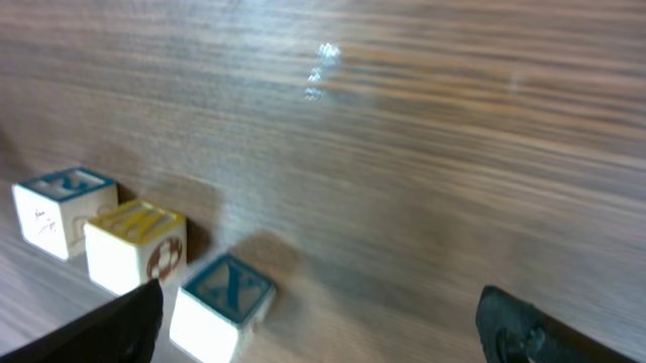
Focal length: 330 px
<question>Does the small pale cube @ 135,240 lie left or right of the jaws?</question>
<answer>I'm going with left.</answer>
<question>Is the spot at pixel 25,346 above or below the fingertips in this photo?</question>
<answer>In the photo, the spot at pixel 25,346 is below the fingertips.</answer>
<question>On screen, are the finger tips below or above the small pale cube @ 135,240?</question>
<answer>The finger tips appear below the small pale cube @ 135,240 in the photo.</answer>
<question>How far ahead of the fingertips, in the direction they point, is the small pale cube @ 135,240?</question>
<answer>About 1.5 inches.</answer>
